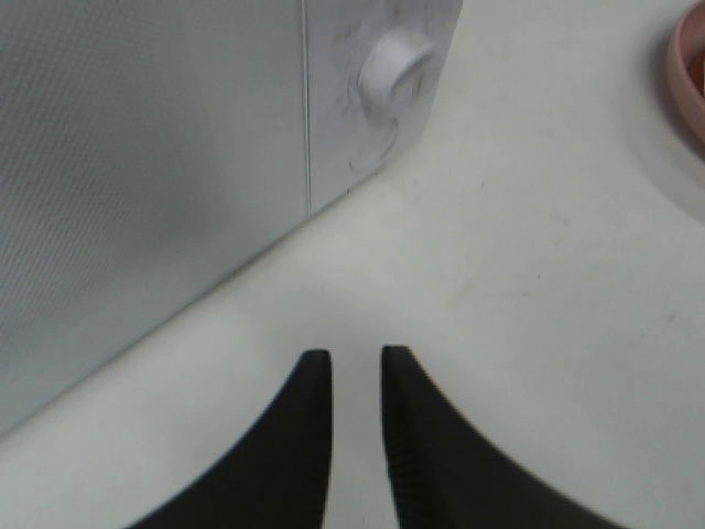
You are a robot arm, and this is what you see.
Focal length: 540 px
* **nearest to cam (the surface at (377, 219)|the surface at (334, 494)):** surface at (334, 494)
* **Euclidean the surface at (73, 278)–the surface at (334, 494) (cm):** 15.2
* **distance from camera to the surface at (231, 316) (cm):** 29.5
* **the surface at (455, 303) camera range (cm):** 30.4
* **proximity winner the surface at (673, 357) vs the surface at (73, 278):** surface at (73, 278)
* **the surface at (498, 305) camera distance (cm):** 30.4
